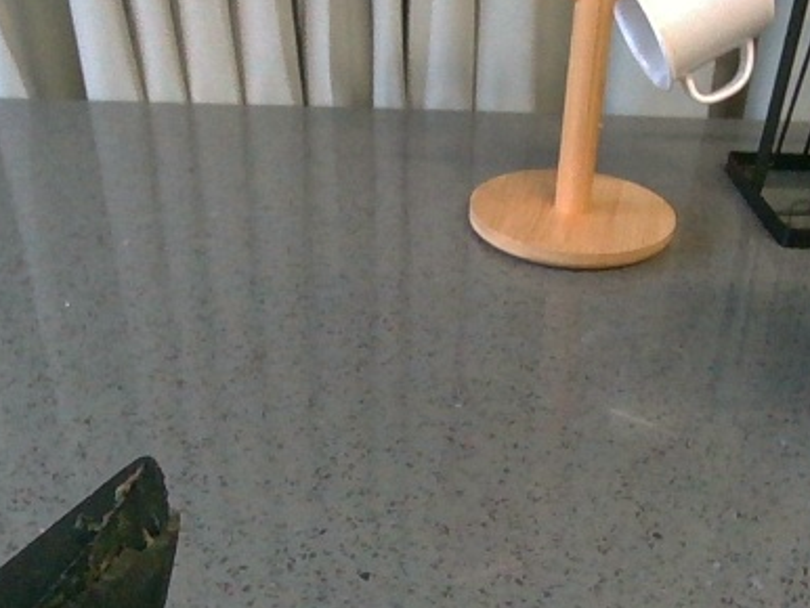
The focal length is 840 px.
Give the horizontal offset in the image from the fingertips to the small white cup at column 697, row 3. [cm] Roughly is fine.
13 cm to the right
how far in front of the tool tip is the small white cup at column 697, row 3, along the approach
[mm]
about 378 mm
